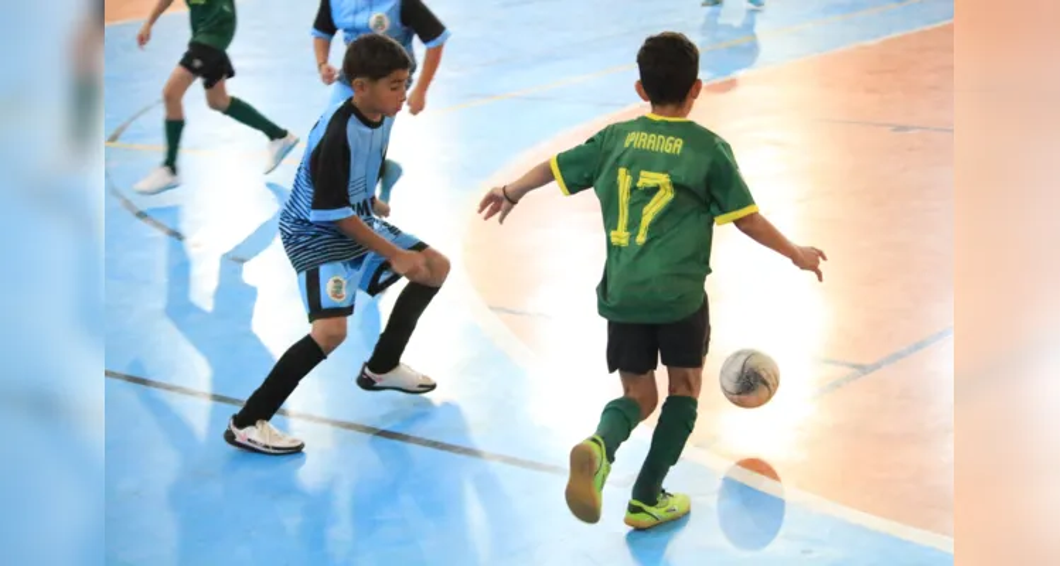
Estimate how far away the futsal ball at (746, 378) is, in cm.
885.9
